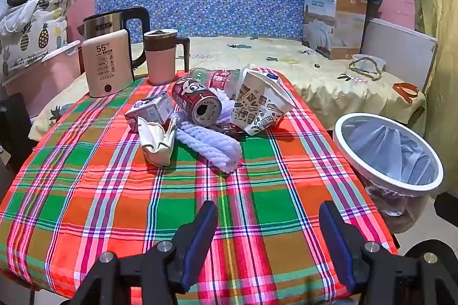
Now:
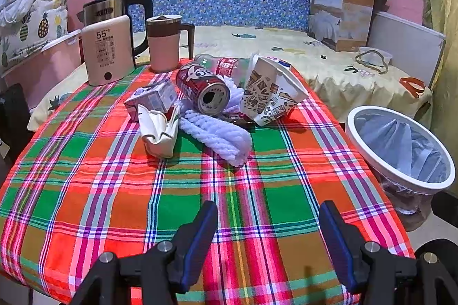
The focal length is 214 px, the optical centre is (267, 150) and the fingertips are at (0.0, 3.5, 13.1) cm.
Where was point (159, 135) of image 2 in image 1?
[157, 145]
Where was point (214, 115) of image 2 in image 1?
[207, 126]
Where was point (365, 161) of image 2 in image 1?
[350, 166]
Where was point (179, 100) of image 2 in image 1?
[176, 112]
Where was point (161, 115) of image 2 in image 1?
[159, 126]
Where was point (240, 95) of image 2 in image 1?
[232, 107]
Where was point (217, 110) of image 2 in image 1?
[210, 121]
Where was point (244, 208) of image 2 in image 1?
[234, 210]
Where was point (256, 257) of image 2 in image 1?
[243, 254]
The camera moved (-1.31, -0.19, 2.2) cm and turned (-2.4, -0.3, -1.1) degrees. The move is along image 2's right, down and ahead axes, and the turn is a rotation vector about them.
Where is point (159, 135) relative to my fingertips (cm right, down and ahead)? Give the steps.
Match in image 1: (157, 145)
Lens distortion: too large to triangulate
Depth ≈ 21.9 cm
Right of the camera ≈ -12.2 cm
Down from the camera ≈ -1.7 cm
Offset = (right, down, depth) - fingertips = (-12.2, -1.7, 21.9) - (0.0, 3.5, 13.1) = (-12.2, -5.2, 8.8) cm
If I closed now, would that point be between the fingertips? no
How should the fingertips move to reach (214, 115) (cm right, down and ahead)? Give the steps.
Match in image 1: (207, 126)
Lens distortion: small
Without the rotation = (207, 126) rotated by (2.4, 0.3, 1.1) degrees = (208, 116)
Shift in x = 208 - 214 = -6 px, too small to triangulate
Depth ≈ 29.2 cm
Right of the camera ≈ -7.5 cm
Down from the camera ≈ -4.9 cm
Offset = (right, down, depth) - fingertips = (-7.5, -4.9, 29.2) - (0.0, 3.5, 13.1) = (-7.5, -8.4, 16.1) cm
If I closed now, would that point be between the fingertips? no
